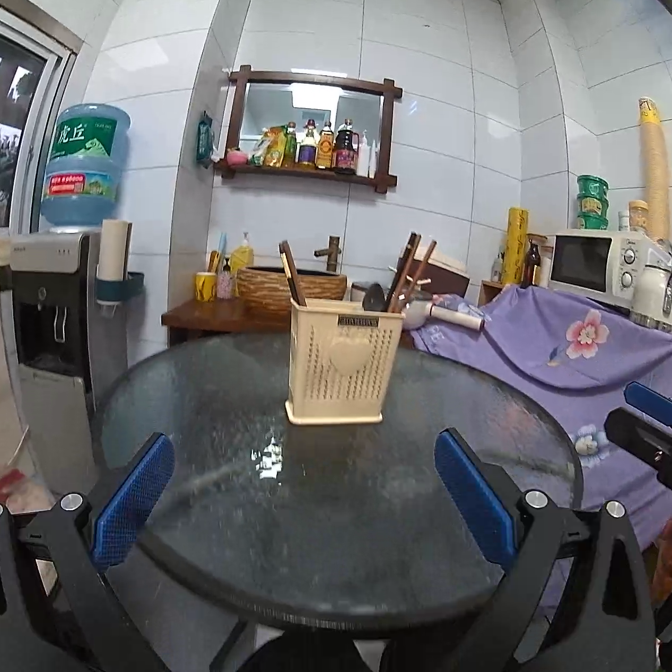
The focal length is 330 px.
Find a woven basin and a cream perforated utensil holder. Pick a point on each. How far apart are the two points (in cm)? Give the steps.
Woven basin: at (263, 287), depth ~ 99.1 cm
Cream perforated utensil holder: at (342, 345), depth ~ 40.0 cm
Gap in the image plane ~ 24.2 cm
Depth gap = 99.1 - 40.0 = 59.1 cm
Total distance = sqrt(gap in the image plane**2 + depth gap**2) = sqrt(24.2**2 + 59.1**2) = 63.9 cm
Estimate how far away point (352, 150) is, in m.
1.142
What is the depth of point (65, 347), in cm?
76.7
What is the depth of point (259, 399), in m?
0.488
